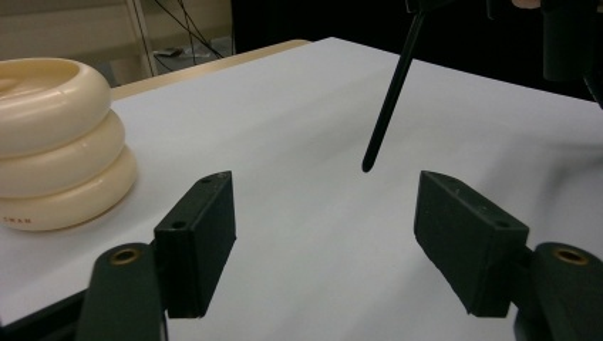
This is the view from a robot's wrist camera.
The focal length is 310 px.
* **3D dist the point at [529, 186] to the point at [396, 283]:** 195 mm
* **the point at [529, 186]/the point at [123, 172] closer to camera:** the point at [123, 172]
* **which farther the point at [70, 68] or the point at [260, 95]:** the point at [260, 95]
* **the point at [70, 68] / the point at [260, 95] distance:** 239 mm
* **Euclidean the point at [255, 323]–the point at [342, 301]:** 55 mm
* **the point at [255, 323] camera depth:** 179 mm
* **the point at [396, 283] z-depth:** 206 mm
